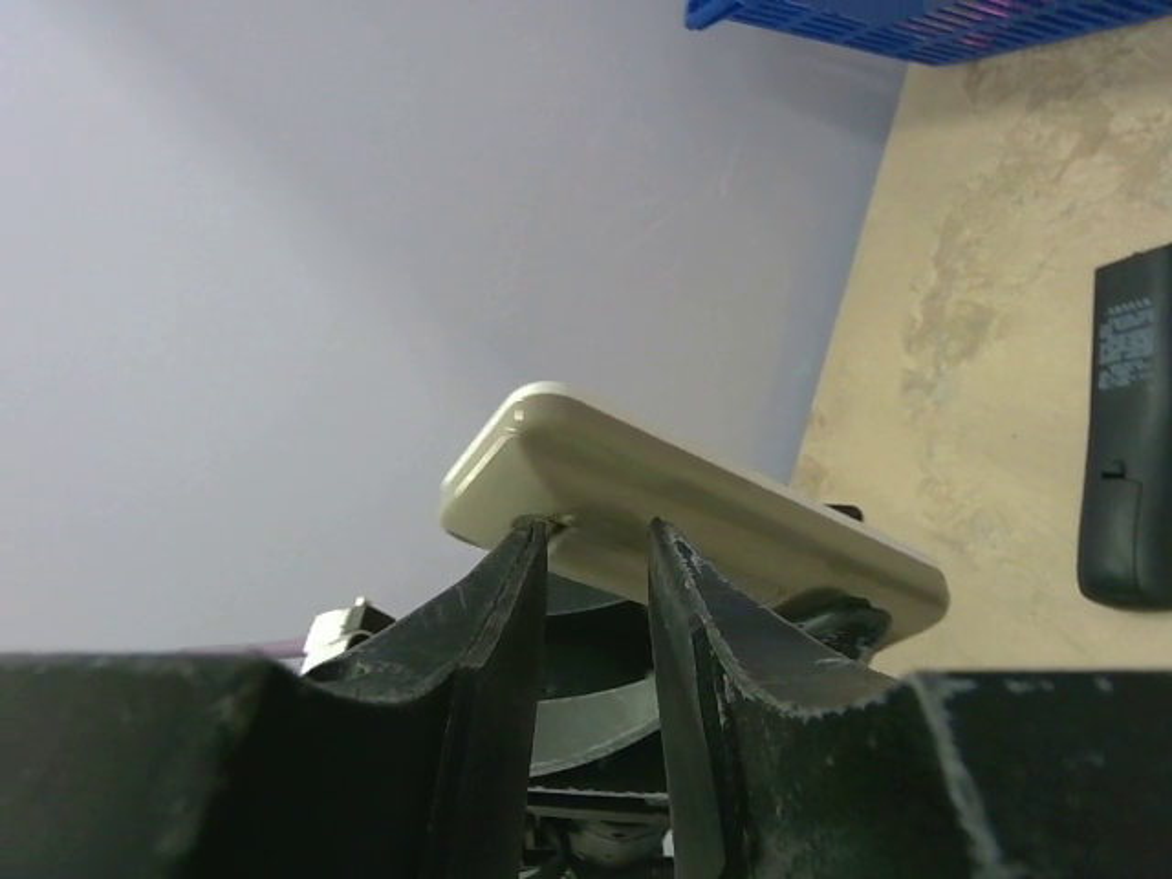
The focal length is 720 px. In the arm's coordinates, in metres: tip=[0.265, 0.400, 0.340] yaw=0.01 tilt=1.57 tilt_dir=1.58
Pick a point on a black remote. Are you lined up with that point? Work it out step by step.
Black remote: pixel (1125, 531)
Going straight down, the gripper lands at: (593, 537)
Offset right in the picture: about -0.075 m (measured in the arm's xy plane; from this camera angle, the point appears right of the landing spot)
Offset up in the picture: about 0.109 m
Picture right, in the arm's axes = (cos(yaw), sin(yaw)) = (cos(0.01), sin(0.01)) = (1.000, 0.010)
Picture up, in the arm's axes = (-sin(yaw), cos(yaw)) = (-0.010, 1.000)
Move = offset right * picture right + offset up * picture up = -0.075 * (1.000, 0.010) + 0.109 * (-0.010, 1.000) = (-0.076, 0.108) m
Goal = tip + move = (0.265, 0.400) + (-0.076, 0.108) = (0.189, 0.508) m
Length of the move = sqrt((-0.076)^2 + 0.108^2) = 0.132 m
Lined up (within 0.02 m)? 0.132 >= 0.02, so no
